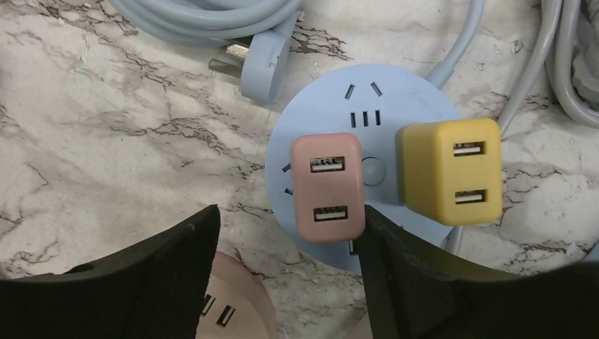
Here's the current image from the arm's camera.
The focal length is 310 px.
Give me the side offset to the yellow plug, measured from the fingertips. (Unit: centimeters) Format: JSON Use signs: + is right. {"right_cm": 6.1}
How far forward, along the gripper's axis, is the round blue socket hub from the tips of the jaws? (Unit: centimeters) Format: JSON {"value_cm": 4.5}
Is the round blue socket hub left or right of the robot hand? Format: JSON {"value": "right"}
